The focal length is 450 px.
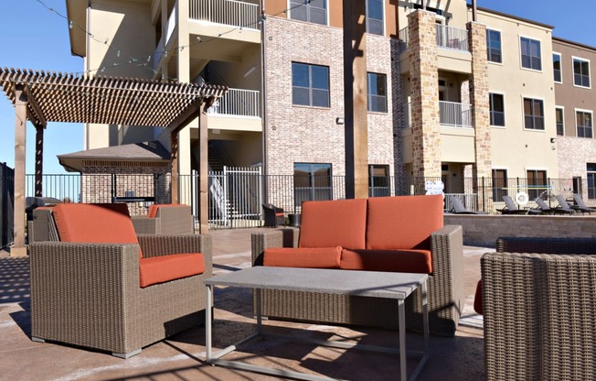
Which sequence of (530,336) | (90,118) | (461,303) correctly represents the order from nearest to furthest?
(530,336)
(461,303)
(90,118)

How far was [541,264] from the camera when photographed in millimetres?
1887

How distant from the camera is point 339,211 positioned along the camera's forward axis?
4.32 m

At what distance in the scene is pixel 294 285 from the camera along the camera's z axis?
2572mm

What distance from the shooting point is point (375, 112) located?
691 inches

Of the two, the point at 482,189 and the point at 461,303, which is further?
the point at 482,189

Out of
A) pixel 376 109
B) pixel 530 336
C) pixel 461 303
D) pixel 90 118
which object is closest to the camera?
pixel 530 336

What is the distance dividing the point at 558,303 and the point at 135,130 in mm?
20147

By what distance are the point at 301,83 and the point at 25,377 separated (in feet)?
48.5

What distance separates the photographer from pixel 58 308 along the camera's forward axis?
3.23 metres

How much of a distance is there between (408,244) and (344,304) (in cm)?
86

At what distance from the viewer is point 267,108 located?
15711 mm

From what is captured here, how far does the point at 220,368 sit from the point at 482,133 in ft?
58.5

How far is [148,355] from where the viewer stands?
307cm

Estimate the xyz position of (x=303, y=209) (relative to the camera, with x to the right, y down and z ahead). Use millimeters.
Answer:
(60, 188, 4539)

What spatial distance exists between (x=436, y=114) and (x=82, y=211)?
51.6 feet

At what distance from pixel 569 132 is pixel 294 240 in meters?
24.2

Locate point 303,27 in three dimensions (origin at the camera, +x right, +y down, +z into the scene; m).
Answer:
(0.18, -5.99, 16.56)

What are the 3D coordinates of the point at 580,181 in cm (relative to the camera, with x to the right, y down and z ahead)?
(1449, -45, 2320)

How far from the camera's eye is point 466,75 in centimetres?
1894

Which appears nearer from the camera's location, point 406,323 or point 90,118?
point 406,323

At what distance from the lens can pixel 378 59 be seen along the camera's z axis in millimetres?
17828

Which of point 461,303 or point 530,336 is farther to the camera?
point 461,303
